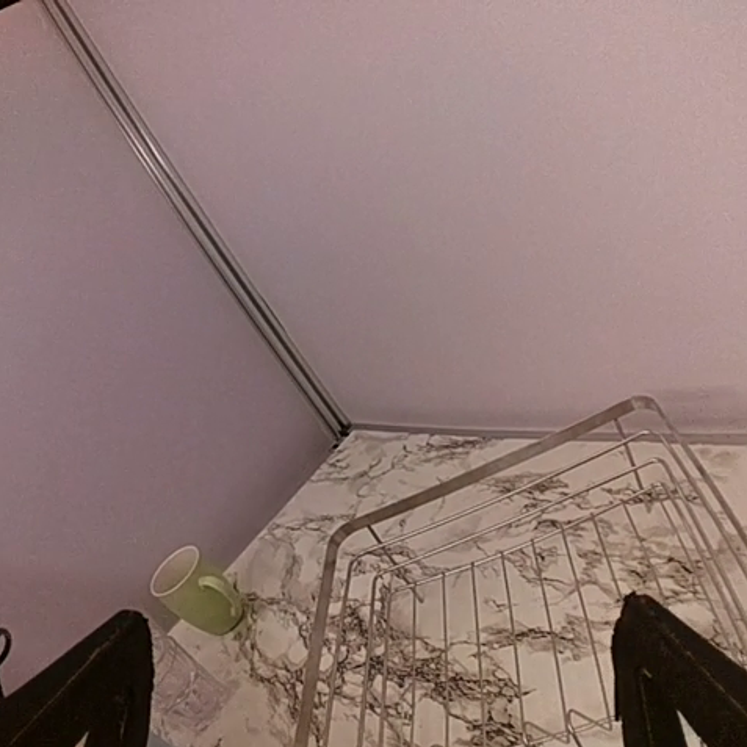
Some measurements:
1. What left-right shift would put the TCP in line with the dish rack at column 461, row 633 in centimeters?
7.8 centimeters right
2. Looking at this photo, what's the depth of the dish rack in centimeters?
44.1 centimeters
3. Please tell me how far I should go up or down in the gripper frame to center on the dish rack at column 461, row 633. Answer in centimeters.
31.5 centimeters down
